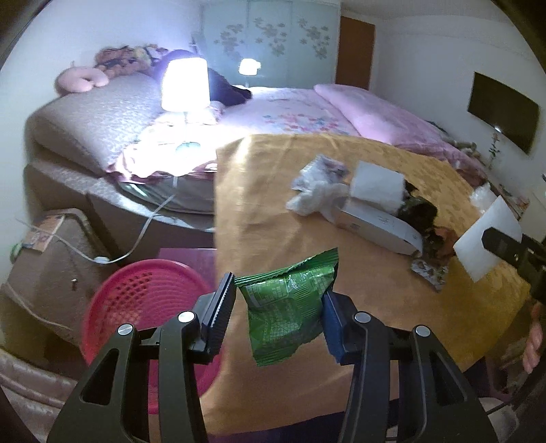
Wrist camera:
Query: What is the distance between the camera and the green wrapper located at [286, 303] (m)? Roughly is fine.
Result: About 0.10 metres
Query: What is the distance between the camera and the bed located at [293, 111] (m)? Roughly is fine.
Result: About 1.12 metres
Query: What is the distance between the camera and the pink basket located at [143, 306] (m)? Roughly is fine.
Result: About 0.28 metres
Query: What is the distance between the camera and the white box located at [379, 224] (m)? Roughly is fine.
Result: About 0.20 metres
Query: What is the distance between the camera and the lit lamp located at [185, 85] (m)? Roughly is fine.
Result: About 0.53 metres
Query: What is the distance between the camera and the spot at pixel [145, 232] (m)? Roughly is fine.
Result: About 0.68 metres
